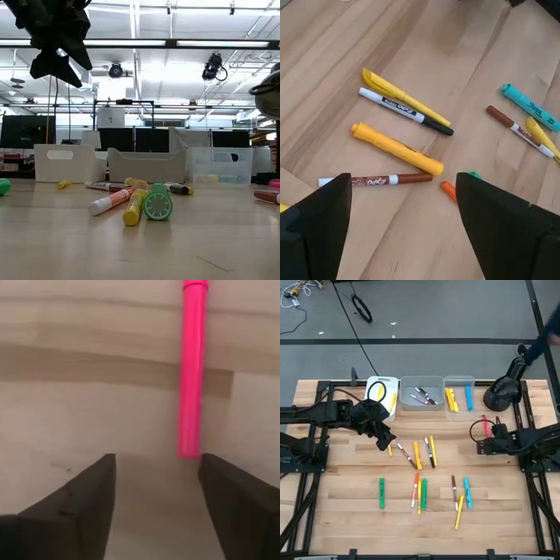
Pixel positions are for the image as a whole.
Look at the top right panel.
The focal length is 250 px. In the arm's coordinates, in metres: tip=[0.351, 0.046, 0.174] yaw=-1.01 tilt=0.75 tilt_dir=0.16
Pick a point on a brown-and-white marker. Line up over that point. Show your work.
Brown-and-white marker: at (378, 180)
Going straight down, the gripper lands at: (335, 212)
Offset right in the image: about 0.045 m
Offset up in the image: about 0.036 m
Image right, in the arm's axes = (cos(yaw), sin(yaw)) = (cos(-1.01), sin(-1.01)) = (0.532, -0.847)
Image up, in the arm's axes = (-sin(yaw), cos(yaw)) = (0.847, 0.532)
Move = offset right * image right + offset up * image up = 0.045 * (0.532, -0.847) + 0.036 * (0.847, 0.532) = (0.054, -0.019) m
Target = tip + move = (0.351, 0.046) + (0.054, -0.019) = (0.405, 0.027) m
Distance to move = sqrt(0.054^2 + (-0.019)^2) = 0.057 m
Lined up already (within 0.02 m)? 0.057 >= 0.02, so no
